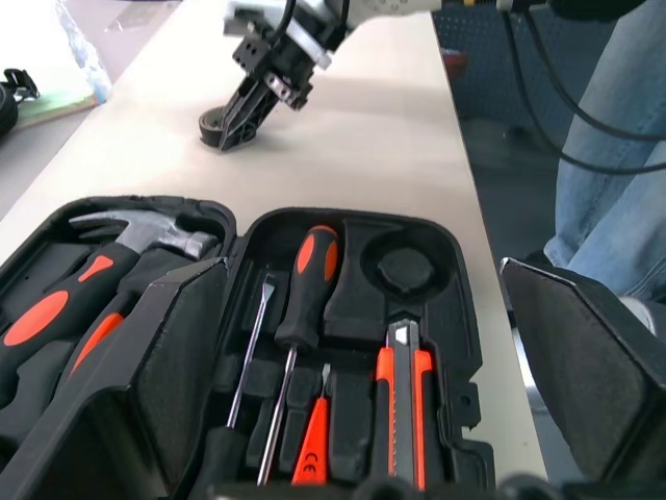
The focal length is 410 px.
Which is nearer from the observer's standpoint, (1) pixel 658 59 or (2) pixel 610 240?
(1) pixel 658 59

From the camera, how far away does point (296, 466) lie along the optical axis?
18.6cm

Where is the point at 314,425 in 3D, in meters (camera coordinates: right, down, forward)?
(-0.008, 0.083, 0.195)

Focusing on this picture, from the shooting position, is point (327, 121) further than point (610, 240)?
No

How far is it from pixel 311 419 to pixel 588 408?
0.148 meters

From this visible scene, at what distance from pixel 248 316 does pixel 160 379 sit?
178 millimetres

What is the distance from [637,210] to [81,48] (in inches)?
34.52

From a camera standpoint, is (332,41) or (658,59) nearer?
(332,41)

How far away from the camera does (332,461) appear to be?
18.5 centimetres

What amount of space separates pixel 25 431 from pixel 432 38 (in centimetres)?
57.4

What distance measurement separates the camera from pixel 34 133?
1.325 feet

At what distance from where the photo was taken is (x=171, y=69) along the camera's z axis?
1.576 ft

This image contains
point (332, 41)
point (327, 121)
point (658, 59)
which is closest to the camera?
point (332, 41)

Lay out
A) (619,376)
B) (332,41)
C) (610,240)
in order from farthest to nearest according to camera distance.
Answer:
(610,240) > (332,41) > (619,376)

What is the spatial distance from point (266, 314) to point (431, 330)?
0.310 feet

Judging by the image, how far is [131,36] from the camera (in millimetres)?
546

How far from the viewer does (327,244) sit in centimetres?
26.6

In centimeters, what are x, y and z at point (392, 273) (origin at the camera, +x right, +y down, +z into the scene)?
(3.8, 1.3, 25.8)

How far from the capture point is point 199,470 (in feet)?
0.603

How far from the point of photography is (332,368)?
0.718ft

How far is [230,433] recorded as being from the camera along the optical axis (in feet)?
0.631

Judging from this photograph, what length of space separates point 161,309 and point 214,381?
0.154m

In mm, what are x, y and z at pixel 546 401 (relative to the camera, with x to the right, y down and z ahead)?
(44, 30, 82)
